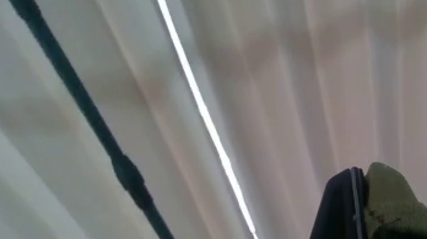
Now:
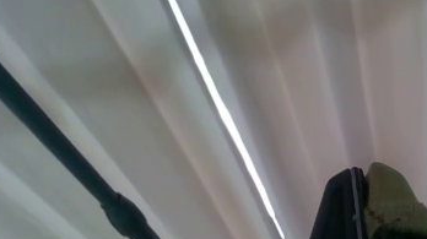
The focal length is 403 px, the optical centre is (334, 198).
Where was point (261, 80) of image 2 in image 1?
[240, 95]
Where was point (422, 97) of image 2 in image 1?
[371, 113]
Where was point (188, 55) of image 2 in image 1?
[181, 70]
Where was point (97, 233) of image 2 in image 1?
[92, 230]
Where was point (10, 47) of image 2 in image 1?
[44, 60]
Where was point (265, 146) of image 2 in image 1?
[242, 152]
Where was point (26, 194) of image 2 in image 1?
[35, 189]
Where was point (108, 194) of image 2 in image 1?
[120, 152]
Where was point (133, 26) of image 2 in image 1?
[140, 48]
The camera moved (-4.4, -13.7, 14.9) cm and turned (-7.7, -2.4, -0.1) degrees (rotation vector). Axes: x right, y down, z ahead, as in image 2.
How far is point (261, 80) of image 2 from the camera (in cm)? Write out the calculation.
Same point in image 1: (240, 95)
Lens distortion: small
Corrected for the turn = (240, 95) rotated by (7.7, 2.4, 0.1) degrees = (254, 36)
Disparity in y = 36 − 80 = -44 px
Pixels from centre = 36 − 198 = -162 px
Depth = (focal length × move down − pixels from centre × move ahead) / disparity = (403 × (-13.7) − (-162) × 14.9) / (-44) = (-5521.1 − (-2413.8)) / (-44) = -3107.3 / (-44) = 70.6 cm
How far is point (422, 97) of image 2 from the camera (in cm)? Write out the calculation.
Same point in image 1: (371, 113)
Lens distortion: small
Corrected for the turn = (371, 113) rotated by (7.7, 2.4, 0.1) degrees = (390, 54)
Disparity in y = 54 − 97 = -43 px
Pixels from centre = 54 − 198 = -144 px
Depth = (focal length × move down − pixels from centre × move ahead) / disparity = (403 × (-13.7) − (-144) × 14.9) / (-43) = (-5521.1 − (-2145.6)) / (-43) = -3375.5 / (-43) = 78.5 cm
